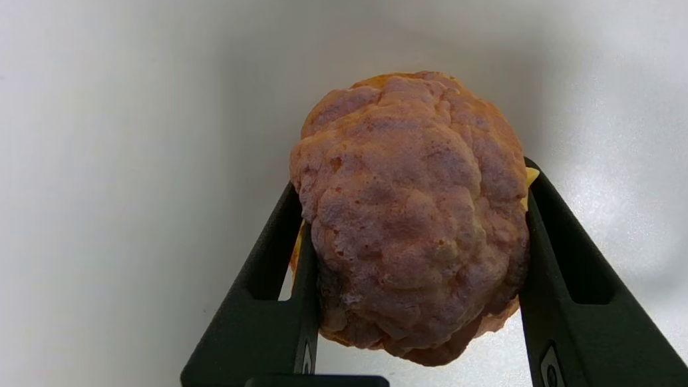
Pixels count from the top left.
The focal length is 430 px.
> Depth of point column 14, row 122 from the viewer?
14.7 centimeters
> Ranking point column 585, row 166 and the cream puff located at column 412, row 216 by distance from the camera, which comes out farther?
Point column 585, row 166
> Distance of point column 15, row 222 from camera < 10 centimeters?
No
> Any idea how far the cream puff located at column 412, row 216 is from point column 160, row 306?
11.3 centimeters
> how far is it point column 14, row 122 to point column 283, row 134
8.6 centimeters
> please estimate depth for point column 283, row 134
14.4 centimeters
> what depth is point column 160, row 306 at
16.4 centimeters
